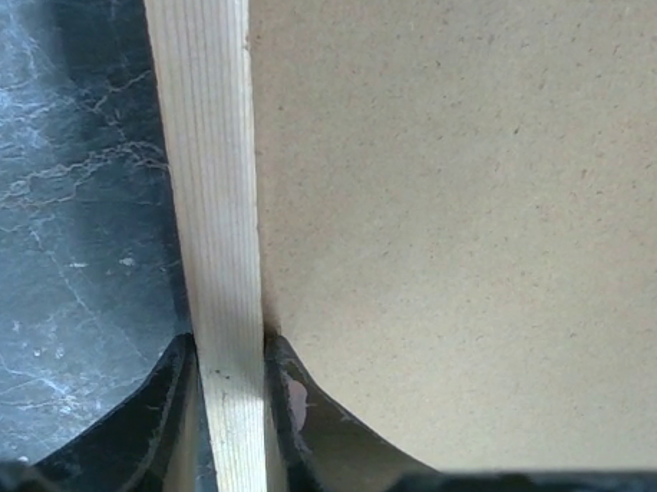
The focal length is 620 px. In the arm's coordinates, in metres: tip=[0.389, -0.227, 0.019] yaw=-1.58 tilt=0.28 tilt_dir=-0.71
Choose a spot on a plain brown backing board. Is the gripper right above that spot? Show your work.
Plain brown backing board: at (548, 89)
Where the gripper would land: (228, 335)
Error right in the image: about 0.064 m
Error up in the image: about 0.061 m
Image right, in the arm's axes = (cos(yaw), sin(yaw)) = (cos(-1.58), sin(-1.58)) = (-0.009, -1.000)
Image up, in the arm's axes = (-sin(yaw), cos(yaw)) = (1.000, -0.009)
Move = error right * image right + error up * image up = 0.064 * (-0.009, -1.000) + 0.061 * (1.000, -0.009) = (0.060, -0.065) m
Target = tip + move = (0.389, -0.227) + (0.060, -0.065) = (0.449, -0.292) m
Distance to move = sqrt(0.060^2 + (-0.065)^2) = 0.088 m
Lined up (within 0.02 m)? 0.088 >= 0.02, so no
